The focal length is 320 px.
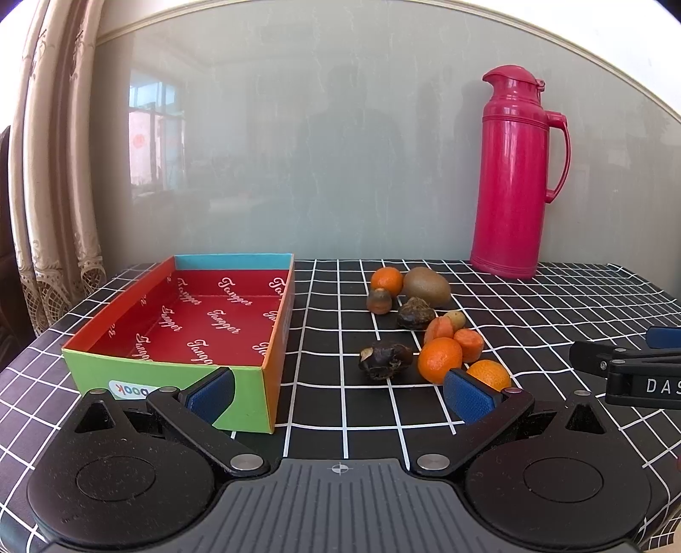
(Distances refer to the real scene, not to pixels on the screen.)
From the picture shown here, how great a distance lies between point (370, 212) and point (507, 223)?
24.9 cm

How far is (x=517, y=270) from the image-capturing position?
0.495 m

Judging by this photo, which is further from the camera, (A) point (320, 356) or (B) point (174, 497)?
(A) point (320, 356)

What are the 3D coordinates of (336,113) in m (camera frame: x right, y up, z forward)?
(-0.006, 0.323, 0.506)

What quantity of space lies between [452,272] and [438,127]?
27.4cm

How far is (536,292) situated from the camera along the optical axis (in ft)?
1.454

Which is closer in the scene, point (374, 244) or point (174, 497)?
point (174, 497)

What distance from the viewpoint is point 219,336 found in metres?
0.312

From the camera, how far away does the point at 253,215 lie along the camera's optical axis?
1.874 feet

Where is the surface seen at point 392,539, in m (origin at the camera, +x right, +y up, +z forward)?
(0.009, -0.040, 0.040)

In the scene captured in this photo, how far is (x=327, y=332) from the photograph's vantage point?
1.098ft

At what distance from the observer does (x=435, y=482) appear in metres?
0.054

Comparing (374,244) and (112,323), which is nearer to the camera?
(112,323)

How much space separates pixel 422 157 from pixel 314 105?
22.1 cm

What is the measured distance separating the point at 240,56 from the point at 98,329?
529 millimetres

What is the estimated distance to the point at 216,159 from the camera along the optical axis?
0.528 meters

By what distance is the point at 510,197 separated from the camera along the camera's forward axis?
18.24 inches

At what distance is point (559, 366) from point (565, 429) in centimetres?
26.5

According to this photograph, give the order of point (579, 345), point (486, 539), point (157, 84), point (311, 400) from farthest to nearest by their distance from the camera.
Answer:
1. point (157, 84)
2. point (311, 400)
3. point (579, 345)
4. point (486, 539)

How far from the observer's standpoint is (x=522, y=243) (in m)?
0.482

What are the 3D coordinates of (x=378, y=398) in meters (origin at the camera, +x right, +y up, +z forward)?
(0.031, -0.082, 0.241)

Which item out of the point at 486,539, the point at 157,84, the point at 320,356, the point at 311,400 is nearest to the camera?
the point at 486,539

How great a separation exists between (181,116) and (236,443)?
63.2 centimetres
